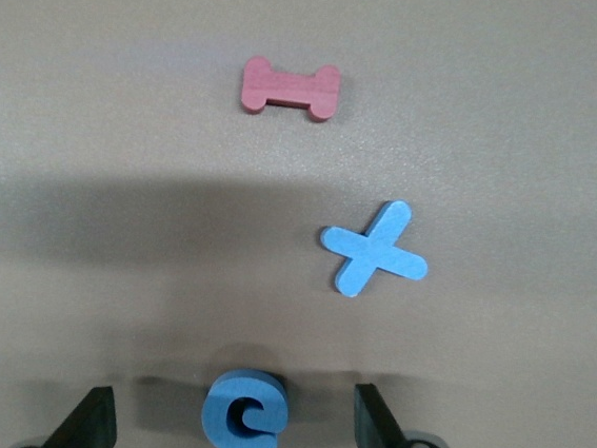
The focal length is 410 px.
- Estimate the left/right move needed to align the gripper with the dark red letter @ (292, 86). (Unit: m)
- 0.020 meters right.
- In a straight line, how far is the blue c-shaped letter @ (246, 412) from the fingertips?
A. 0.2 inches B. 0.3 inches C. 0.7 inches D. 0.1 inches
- C
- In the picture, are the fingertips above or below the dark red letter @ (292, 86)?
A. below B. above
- A
